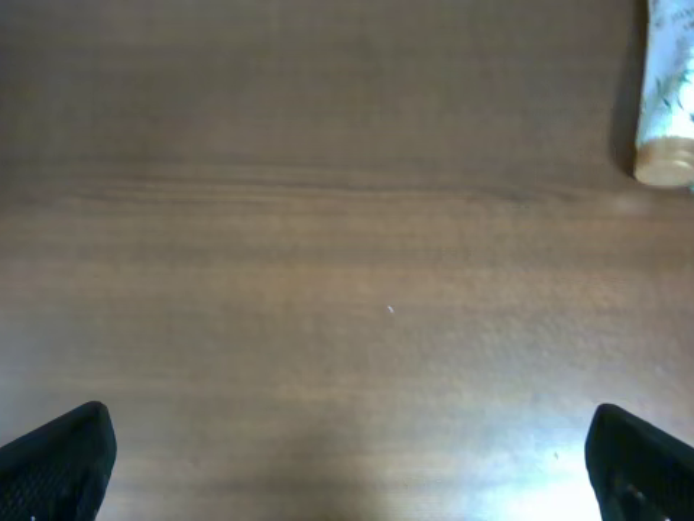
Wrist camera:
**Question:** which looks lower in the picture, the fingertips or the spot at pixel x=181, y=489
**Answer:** the spot at pixel x=181, y=489

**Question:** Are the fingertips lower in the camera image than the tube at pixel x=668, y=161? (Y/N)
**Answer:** Y

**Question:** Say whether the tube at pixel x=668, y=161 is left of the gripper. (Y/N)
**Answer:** N

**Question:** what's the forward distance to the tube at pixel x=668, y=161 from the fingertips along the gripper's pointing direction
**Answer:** 32.2 centimetres

